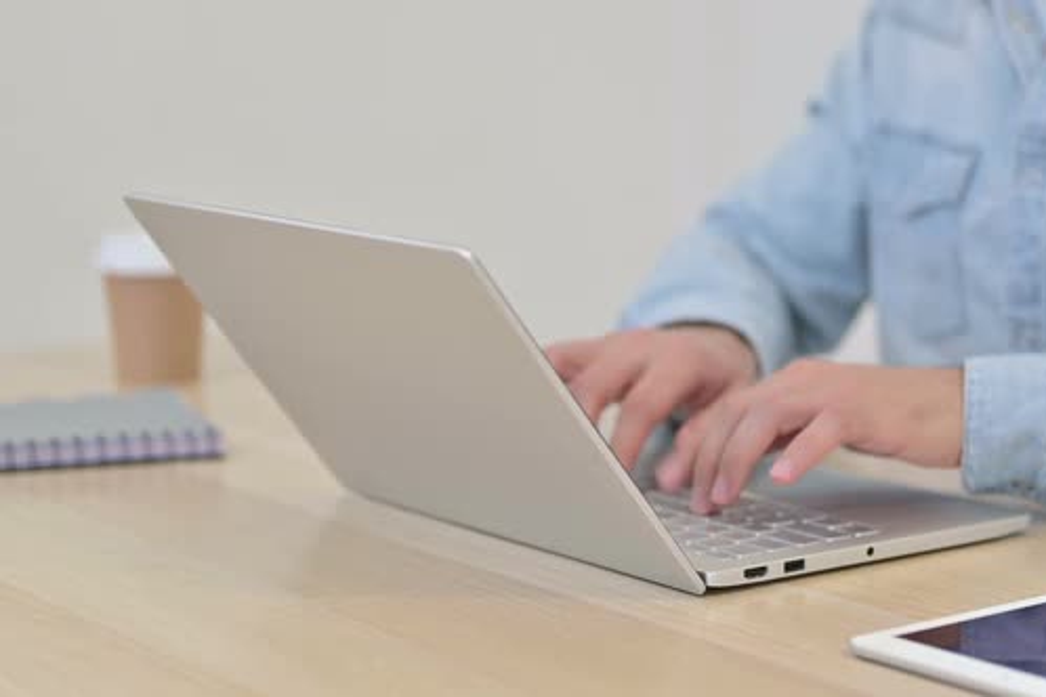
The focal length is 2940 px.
In this picture, how far from the camera is the paper coffee cup at pixel (150,315)?
196 cm
Of the laptop keyboard at pixel (750,527) and the shirt sleeve at pixel (780,242), which has the smaller depth?
the laptop keyboard
Compute the depth of the shirt cuff at pixel (725,315) in camera coordinates.
180 cm
What depth does the camera see the coffee cup lid at pixel (133,257) at?
195 cm
For this image, is the camera closer to the laptop at pixel (498,410) or not, when compared with the spot at (948,85)?
yes
Looking at this photo, what's the depth of the spot at (973,582)?
141 cm
Please tell me the depth of the spot at (839,160) as seen from the camera.
195 cm
Depth estimate for the spot at (906,246), please.
188 cm
